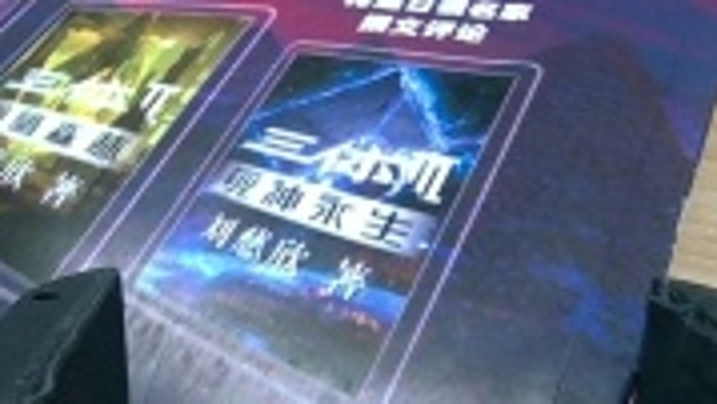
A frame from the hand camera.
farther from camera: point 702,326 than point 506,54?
no
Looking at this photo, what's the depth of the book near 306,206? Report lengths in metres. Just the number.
0.128
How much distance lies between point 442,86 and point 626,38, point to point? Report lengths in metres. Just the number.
0.031
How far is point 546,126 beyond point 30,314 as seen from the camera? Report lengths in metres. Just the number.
0.053
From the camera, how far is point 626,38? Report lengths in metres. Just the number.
0.147
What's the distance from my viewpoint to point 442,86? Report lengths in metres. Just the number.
0.143
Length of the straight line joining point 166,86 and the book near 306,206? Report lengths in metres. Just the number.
0.038
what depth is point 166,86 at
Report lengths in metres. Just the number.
0.148
